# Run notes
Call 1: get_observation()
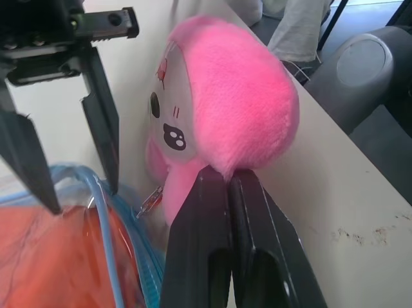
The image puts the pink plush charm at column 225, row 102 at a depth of 8.5 centimetres.
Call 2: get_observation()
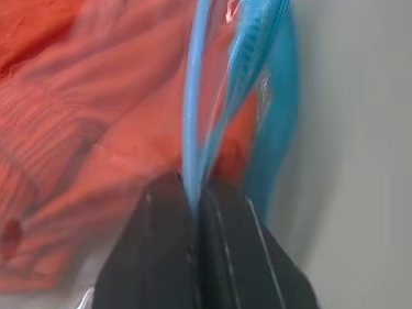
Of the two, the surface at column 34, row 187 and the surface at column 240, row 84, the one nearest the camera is the surface at column 240, row 84.
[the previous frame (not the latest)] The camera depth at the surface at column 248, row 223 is 6.2 centimetres.
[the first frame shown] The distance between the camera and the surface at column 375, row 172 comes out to 15.9 centimetres.
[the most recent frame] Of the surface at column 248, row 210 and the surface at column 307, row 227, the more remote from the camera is the surface at column 307, row 227.
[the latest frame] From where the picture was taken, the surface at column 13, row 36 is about 14.8 centimetres away.
